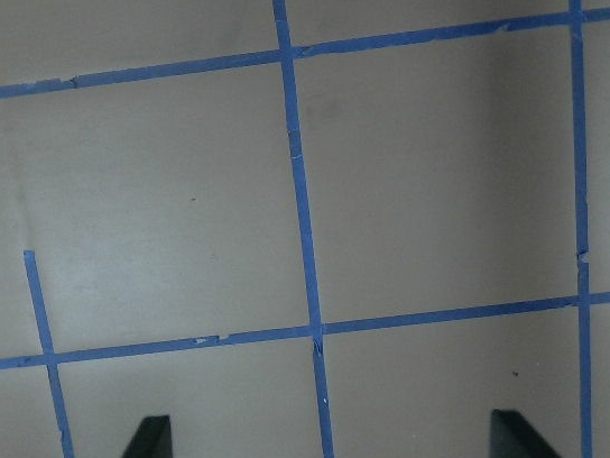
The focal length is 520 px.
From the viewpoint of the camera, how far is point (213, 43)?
0.431m

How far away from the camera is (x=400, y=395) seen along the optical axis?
1.583ft

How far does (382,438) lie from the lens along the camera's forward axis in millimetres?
489

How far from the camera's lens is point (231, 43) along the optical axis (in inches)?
16.96

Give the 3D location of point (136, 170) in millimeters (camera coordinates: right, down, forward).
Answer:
(-145, -51, 446)

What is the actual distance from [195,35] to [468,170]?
25.5 cm

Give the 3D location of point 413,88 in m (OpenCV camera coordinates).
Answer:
(0.090, -0.117, 0.439)

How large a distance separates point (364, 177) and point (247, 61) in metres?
0.139

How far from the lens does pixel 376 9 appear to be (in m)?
0.429

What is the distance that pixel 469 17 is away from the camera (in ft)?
1.413

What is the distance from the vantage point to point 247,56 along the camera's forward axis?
1.420ft

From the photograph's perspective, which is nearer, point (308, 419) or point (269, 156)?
point (269, 156)

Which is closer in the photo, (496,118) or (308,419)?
(496,118)

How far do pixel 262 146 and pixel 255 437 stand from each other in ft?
0.885

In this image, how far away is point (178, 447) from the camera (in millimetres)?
488

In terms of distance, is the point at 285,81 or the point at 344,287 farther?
the point at 344,287

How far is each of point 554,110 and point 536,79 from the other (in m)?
0.031

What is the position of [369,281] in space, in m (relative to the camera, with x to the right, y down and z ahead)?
(0.057, 0.046, 0.465)

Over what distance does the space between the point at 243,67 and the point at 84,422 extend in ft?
1.169

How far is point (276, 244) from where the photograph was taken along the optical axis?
0.458 m

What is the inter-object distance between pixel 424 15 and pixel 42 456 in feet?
1.731
